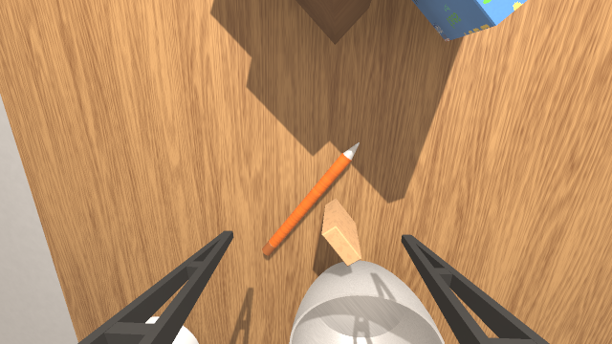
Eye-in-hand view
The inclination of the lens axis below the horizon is 73 deg.
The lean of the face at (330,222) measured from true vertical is 0 deg.
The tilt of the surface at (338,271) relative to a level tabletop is 74 deg.
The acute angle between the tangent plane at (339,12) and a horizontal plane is 90 deg.
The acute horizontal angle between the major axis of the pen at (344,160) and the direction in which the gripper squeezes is 52 deg.
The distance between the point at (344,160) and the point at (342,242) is 0.063 m.
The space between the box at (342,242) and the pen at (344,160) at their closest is 0.009 m.
